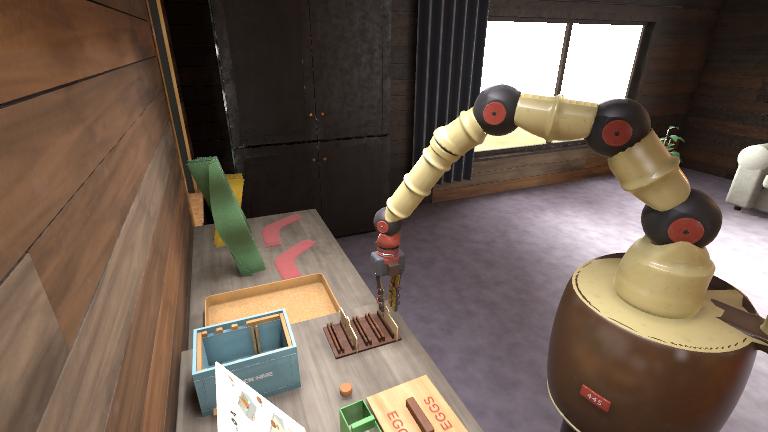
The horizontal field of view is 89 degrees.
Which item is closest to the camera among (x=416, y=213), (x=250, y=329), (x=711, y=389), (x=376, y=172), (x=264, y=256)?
(x=711, y=389)

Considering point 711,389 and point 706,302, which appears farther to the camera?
point 706,302

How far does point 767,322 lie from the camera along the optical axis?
742 millimetres

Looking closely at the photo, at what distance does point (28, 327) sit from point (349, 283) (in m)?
1.241

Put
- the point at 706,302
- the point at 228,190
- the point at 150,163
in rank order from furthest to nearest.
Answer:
the point at 228,190 > the point at 150,163 > the point at 706,302

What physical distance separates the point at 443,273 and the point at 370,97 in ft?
4.887

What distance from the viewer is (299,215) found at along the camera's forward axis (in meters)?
2.224

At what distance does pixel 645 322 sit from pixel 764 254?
363.9 centimetres

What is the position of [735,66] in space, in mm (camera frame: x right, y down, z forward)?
(4347, -1849, 4835)

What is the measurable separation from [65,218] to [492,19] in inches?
161.69

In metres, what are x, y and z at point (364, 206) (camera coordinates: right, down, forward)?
(-0.172, -0.084, 3.449)

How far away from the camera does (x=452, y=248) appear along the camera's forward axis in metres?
3.325

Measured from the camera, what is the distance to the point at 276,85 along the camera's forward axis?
109.94 inches

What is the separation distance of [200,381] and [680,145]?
6.709 m

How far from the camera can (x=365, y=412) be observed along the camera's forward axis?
87.1 centimetres

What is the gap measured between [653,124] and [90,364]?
20.702 ft

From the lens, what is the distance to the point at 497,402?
6.246ft

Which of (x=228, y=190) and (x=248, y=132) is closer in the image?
(x=228, y=190)

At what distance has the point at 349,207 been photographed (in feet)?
11.136

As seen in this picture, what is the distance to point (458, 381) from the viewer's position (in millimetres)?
2020

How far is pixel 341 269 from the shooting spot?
1.699m

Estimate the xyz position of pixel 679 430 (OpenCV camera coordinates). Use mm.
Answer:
(579, 420, 766)
